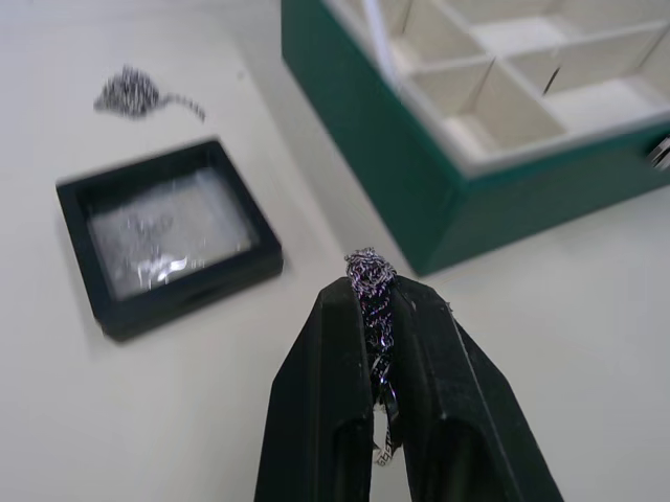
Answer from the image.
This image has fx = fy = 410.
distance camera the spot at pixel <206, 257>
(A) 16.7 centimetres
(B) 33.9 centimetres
(A)
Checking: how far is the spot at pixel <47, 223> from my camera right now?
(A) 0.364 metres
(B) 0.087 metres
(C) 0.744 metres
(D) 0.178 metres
(D)
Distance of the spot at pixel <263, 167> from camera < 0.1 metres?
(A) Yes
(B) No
(B)
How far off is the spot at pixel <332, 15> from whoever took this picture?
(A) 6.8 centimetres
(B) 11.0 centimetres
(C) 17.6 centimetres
(C)
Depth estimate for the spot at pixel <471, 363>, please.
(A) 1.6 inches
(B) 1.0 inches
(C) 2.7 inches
(C)
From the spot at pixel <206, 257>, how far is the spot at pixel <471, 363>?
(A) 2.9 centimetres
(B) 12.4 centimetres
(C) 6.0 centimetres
(B)
